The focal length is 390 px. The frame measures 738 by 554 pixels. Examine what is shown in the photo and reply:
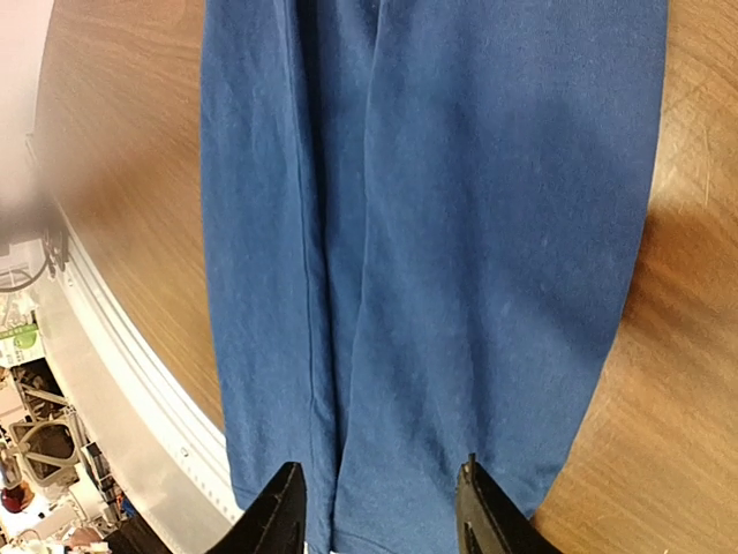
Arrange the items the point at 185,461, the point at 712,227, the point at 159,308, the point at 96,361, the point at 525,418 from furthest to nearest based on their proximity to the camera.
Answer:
the point at 96,361
the point at 185,461
the point at 159,308
the point at 525,418
the point at 712,227

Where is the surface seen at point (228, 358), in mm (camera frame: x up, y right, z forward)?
(-53, -92, 231)

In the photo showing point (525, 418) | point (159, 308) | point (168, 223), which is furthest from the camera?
point (159, 308)

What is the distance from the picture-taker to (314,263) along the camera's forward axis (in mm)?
171

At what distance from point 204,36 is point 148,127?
3.43 inches

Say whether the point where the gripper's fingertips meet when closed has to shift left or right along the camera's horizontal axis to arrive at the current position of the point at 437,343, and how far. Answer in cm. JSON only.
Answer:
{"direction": "right", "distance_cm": 2.3}

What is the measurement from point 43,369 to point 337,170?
11.496 ft

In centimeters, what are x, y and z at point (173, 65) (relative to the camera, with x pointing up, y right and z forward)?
(13.5, -13.0, 20.4)

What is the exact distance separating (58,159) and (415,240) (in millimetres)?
486

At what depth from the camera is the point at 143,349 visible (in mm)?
315

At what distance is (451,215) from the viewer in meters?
0.139

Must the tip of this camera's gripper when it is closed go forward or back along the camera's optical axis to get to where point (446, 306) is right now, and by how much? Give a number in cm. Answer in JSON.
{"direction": "forward", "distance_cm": 5.4}

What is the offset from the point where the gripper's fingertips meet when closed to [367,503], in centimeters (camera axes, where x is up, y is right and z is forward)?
(-7.9, -0.6, 10.9)

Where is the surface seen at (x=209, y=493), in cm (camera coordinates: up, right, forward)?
(-22.1, -16.7, 32.9)

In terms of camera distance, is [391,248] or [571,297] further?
[391,248]

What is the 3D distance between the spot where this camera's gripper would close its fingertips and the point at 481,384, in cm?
7.1

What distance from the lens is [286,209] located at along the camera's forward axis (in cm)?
17.6

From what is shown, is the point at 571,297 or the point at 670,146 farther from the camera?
the point at 571,297

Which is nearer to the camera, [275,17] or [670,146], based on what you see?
[670,146]

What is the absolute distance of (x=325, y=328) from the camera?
181 mm

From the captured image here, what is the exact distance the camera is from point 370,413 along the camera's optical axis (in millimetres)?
181

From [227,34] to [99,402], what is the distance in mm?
560

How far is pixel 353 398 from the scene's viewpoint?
183 millimetres

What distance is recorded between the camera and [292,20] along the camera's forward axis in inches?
5.86

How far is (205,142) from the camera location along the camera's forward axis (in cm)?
19.6

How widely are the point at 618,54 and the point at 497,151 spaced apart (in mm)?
55

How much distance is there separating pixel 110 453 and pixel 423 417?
684 mm
